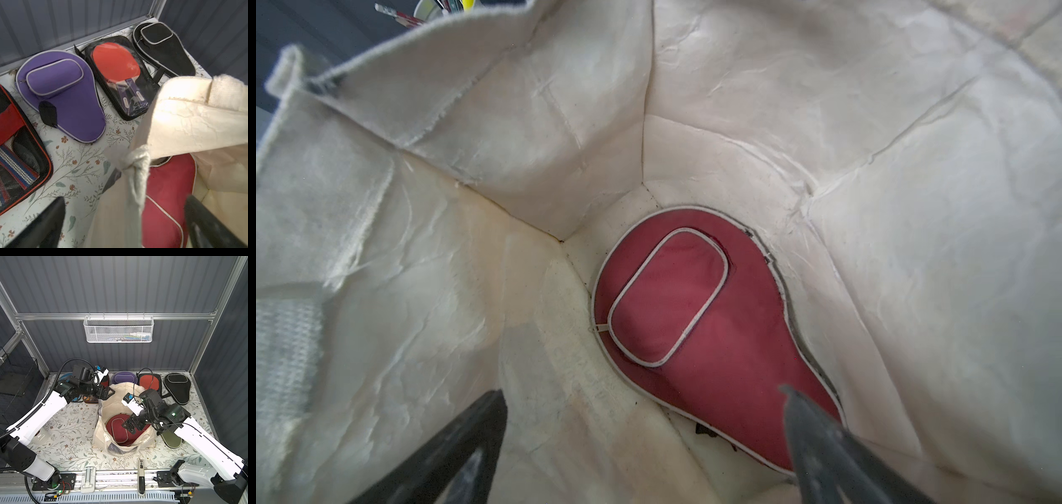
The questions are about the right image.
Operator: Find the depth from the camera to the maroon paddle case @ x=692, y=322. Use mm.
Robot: 295 mm
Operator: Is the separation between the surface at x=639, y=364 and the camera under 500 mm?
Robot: Yes
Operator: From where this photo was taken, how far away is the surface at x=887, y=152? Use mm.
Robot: 162 mm
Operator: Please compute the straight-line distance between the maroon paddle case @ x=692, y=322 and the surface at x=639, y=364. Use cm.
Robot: 7.0 cm
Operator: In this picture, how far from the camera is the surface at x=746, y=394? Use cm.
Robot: 26.9 cm
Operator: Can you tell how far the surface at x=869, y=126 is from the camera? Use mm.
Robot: 160 mm
